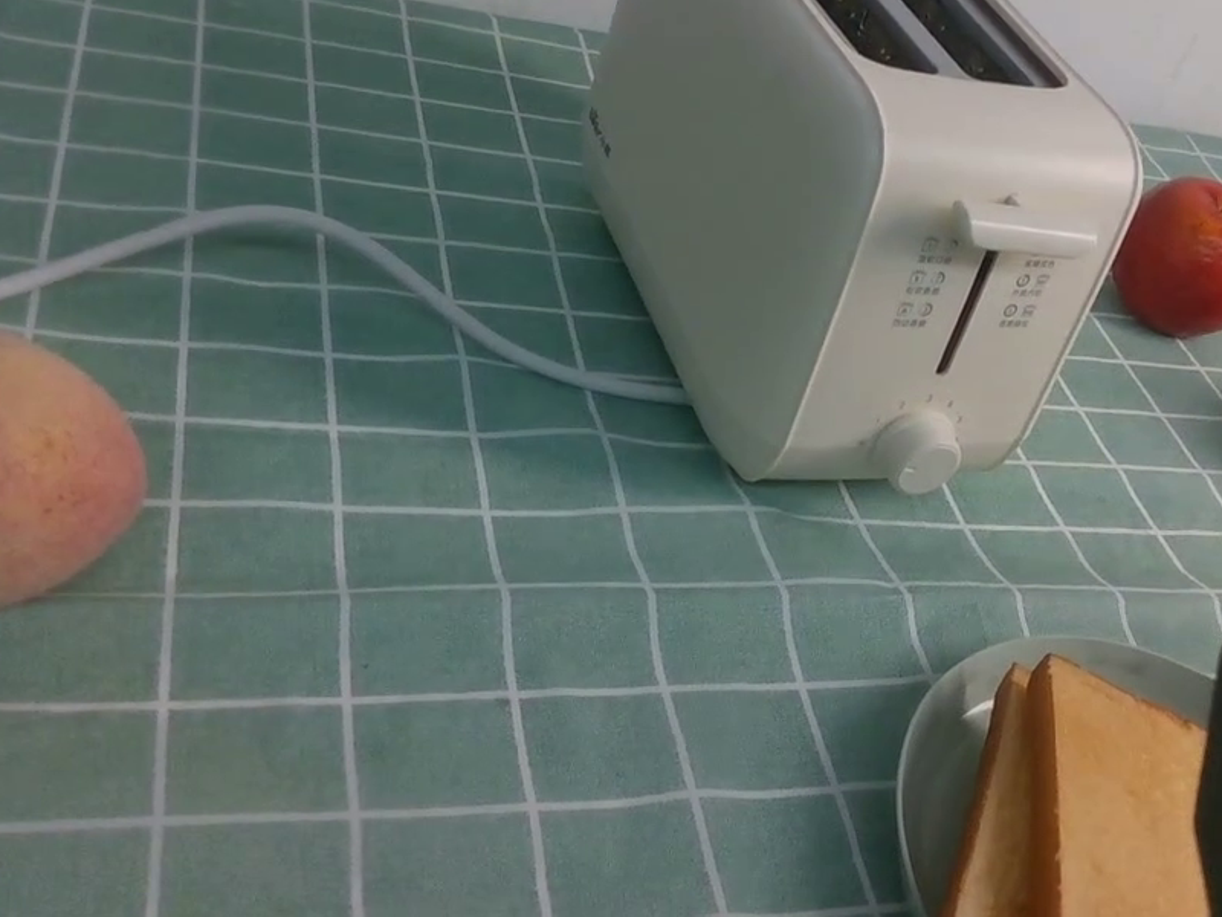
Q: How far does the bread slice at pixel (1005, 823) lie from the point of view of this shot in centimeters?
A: 39.5
